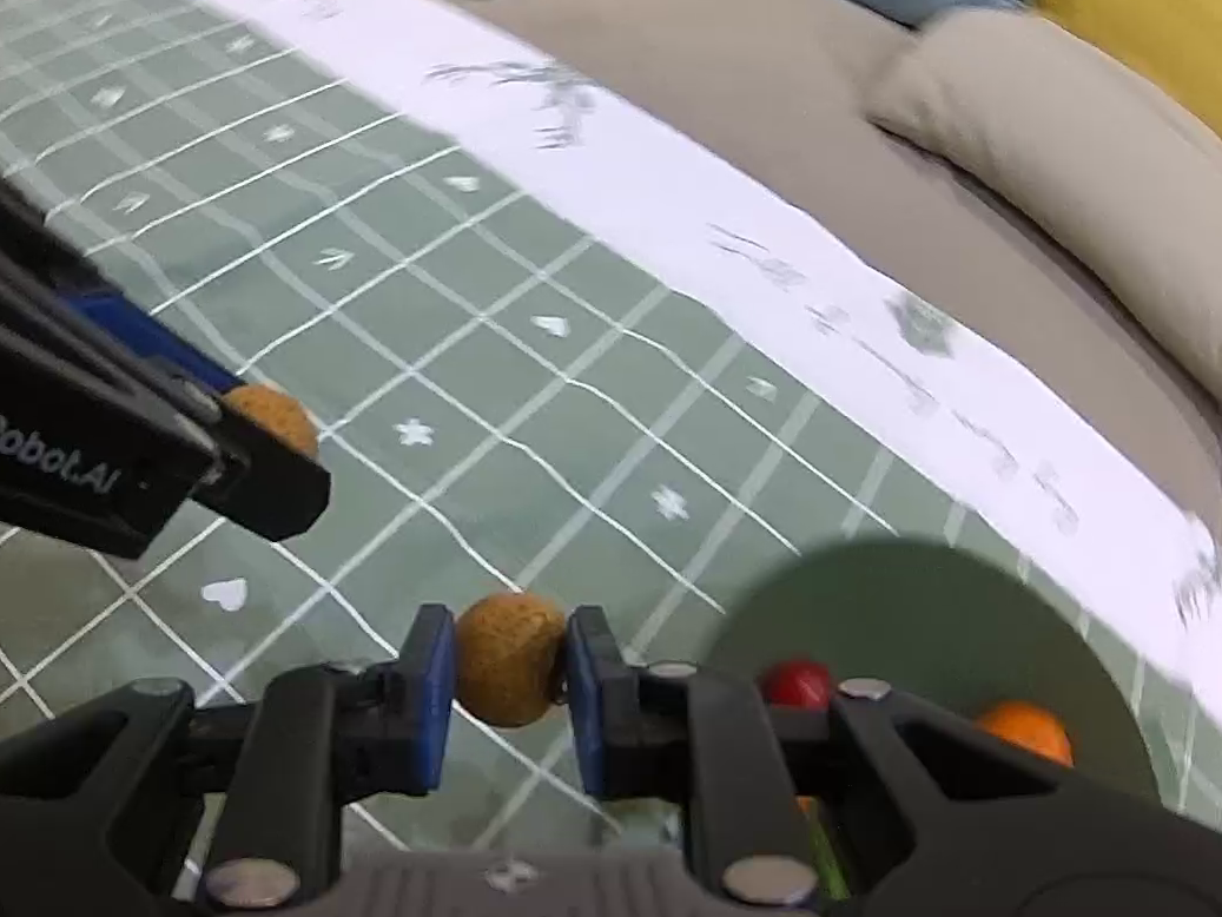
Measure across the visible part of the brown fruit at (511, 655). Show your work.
Actual size ~ 2.4 cm
Opposite edges: (511, 592), (511, 729)
Size in the image = 729 - 592 = 137 px
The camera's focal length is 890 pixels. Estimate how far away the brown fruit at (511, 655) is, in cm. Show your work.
Depth = focal length * actual size / size in the image = 890 * 2.4 / 137 = 15.6 cm
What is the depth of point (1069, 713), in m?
0.259
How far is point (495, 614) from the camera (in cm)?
15.1
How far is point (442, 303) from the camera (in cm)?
39.8
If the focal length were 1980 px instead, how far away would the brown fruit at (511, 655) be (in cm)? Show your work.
Depth = focal length * actual size / size in the image = 1980 * 2.4 / 137 = 34.7 cm
